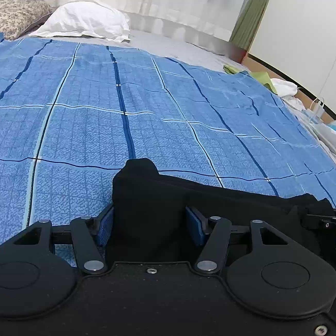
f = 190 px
Query: Could you figure out which of the spot at pixel 151,215 and the white pillow near 85,21 is farther away?
Result: the white pillow near 85,21
Query: Camera distance of the blue plaid blanket near 90,108 in mm?
Result: 248 millimeters
Query: Report the depth value at the spot at pixel 196,126. [mm]
Result: 302 millimeters
Query: As seen in the photo, which lies farther from the camera: the spot at pixel 134,90 or the spot at pixel 186,22?
Result: the spot at pixel 186,22
Query: From the camera, how far is the spot at pixel 133,14 in mm?
Result: 1078 millimeters
Query: Tell me the distance from the camera to the spot at pixel 114,117. [mm]
Result: 250 millimeters
Query: Find the distance between the blue plaid blanket near 90,108 and the white pillow near 85,21. [mm]
Result: 692 millimeters
